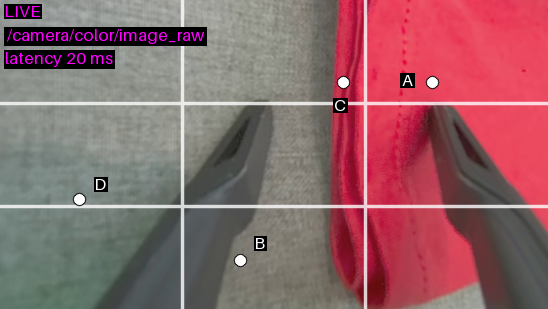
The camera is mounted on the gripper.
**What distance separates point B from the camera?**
Looks like 9.0 cm.

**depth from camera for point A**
10.5 cm, roughly.

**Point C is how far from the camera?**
Approximately 9.6 cm.

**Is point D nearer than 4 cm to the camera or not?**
Nope.

